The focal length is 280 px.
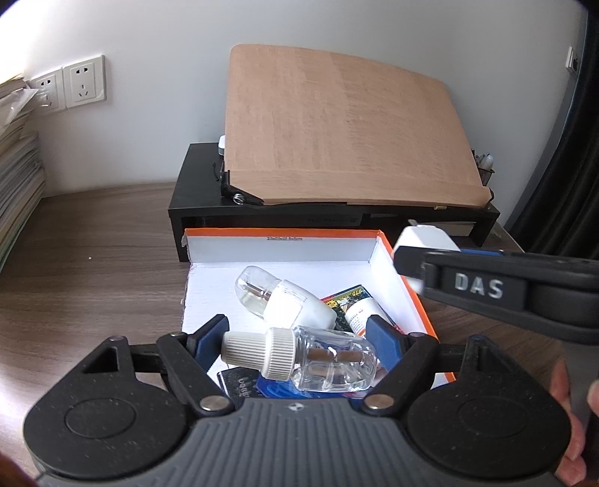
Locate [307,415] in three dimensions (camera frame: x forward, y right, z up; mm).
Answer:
(57, 2, -37)

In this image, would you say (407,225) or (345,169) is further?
(407,225)

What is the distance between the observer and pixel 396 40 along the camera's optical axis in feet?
1.149

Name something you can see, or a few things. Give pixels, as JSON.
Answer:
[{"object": "clear glass bottle", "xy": [318, 356]}]

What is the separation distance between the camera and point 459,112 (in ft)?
1.508

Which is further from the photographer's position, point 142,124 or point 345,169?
point 142,124

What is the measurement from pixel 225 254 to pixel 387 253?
0.183 meters

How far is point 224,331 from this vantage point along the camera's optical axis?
0.419 feet

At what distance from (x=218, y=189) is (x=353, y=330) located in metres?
0.206

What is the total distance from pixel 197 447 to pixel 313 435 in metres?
0.024

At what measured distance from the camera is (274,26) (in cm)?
31.5

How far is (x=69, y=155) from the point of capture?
359 mm

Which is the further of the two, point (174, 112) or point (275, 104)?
point (174, 112)

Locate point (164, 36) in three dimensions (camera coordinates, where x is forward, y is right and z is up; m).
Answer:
(0.285, -0.203, 0.330)

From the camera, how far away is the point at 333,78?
34.2cm

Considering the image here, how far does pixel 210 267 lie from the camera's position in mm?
309

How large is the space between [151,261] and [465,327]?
392mm

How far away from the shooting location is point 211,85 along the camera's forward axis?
1.190ft
